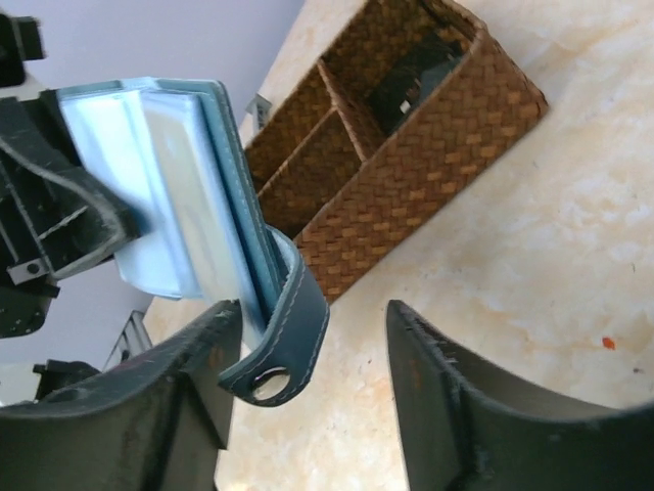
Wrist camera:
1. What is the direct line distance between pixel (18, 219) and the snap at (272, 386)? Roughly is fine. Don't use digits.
Eight inches.
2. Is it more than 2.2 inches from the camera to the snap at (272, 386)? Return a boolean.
True
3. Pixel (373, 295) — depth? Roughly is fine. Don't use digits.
Fourteen inches.
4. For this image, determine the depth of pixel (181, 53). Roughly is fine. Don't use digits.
Twenty-nine inches.
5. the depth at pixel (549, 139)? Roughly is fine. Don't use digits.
Twelve inches.
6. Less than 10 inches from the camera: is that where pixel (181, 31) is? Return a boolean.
False
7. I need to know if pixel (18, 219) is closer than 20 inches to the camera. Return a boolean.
True
